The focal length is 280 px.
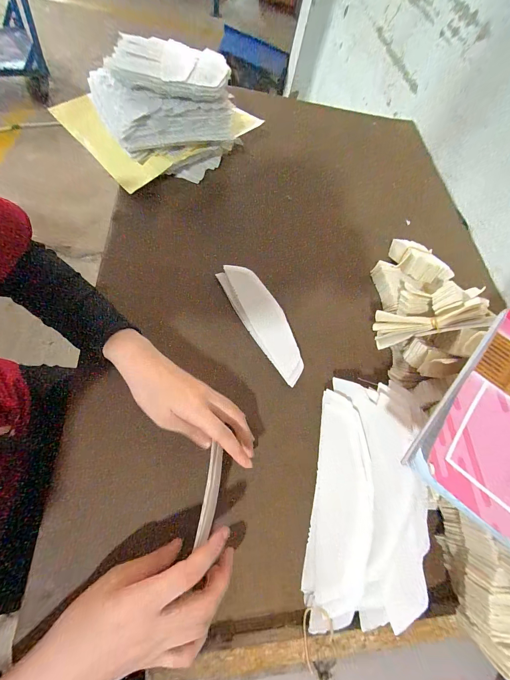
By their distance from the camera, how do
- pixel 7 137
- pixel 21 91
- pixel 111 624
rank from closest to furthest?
pixel 111 624 → pixel 21 91 → pixel 7 137

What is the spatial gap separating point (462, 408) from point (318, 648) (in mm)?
251

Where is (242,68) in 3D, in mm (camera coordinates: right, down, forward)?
(-74, -1596, 1624)

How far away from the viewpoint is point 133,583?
22.8 cm

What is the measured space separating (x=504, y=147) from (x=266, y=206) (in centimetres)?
45.7

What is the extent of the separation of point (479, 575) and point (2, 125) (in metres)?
2.408

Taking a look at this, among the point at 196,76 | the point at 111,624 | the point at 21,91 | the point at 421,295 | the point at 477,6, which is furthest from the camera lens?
the point at 21,91

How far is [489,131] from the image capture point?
0.557 meters

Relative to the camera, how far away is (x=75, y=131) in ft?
1.548

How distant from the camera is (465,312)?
325mm

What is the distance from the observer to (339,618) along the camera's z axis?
247 millimetres

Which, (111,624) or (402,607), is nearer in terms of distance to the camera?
(111,624)

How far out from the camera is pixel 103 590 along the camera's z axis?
0.743 feet

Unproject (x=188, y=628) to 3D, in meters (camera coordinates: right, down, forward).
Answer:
(-0.053, 0.233, 0.223)

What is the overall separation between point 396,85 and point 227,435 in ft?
3.551

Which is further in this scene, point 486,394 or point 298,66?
point 298,66

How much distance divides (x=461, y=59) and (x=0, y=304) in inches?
62.55

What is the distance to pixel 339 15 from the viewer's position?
1074 mm

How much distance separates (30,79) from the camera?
1.384 meters

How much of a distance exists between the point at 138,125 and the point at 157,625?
0.603 metres

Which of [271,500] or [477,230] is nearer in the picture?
[271,500]

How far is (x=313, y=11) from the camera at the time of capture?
123.7 centimetres

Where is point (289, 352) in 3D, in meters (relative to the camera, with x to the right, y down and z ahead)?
(0.047, 0.018, 0.384)
